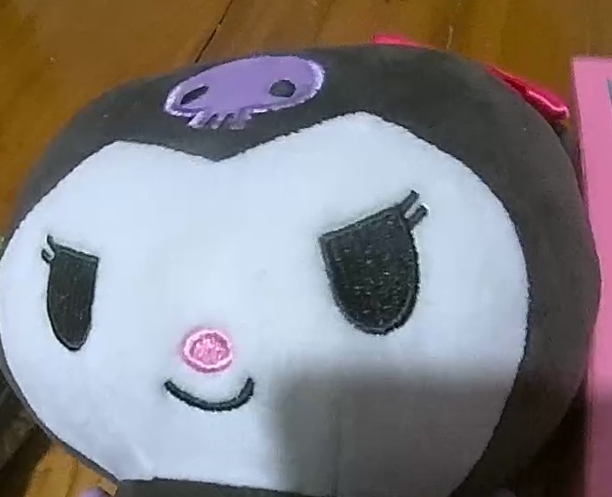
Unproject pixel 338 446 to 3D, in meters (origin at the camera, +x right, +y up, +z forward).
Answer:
(0.005, -0.029, 0.095)

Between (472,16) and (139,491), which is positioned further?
(472,16)

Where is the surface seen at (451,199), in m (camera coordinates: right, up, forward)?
(0.022, 0.008, 0.098)

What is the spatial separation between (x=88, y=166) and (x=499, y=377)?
78 millimetres

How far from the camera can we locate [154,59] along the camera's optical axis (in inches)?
14.58

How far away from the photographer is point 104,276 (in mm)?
104

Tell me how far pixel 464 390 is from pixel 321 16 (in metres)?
0.29

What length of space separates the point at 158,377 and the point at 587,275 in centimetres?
7.7

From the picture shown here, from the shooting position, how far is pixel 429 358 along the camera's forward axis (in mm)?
96

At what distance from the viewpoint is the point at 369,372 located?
95 mm

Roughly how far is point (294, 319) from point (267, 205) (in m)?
0.02

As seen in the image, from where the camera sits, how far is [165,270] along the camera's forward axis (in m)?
0.10

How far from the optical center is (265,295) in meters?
0.10

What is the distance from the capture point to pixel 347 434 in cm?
9.5

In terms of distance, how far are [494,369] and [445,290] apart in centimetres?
1.5

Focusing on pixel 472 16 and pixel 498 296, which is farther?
pixel 472 16

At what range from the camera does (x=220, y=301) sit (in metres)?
0.10

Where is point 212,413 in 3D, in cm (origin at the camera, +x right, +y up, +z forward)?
(-1.4, -2.5, 9.8)

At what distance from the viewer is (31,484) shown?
22.0cm

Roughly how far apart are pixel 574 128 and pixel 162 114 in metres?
0.14
